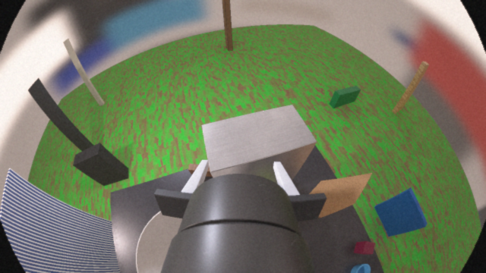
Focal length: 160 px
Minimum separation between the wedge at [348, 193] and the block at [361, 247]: 0.113 meters
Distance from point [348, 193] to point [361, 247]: 0.154 meters
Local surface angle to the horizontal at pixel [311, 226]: 0 degrees
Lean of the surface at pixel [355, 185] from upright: 22 degrees
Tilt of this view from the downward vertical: 36 degrees
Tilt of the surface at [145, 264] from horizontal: 58 degrees
